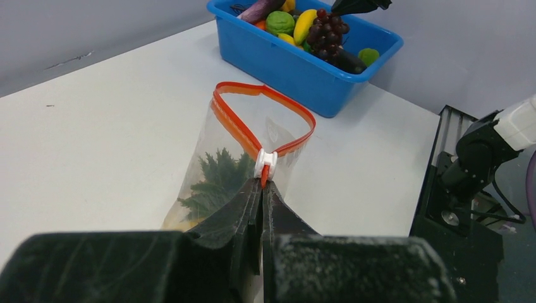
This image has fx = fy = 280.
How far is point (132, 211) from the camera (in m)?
0.378
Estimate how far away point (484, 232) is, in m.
0.457
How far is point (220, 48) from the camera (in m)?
0.656
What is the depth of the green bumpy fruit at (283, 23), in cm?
66.6
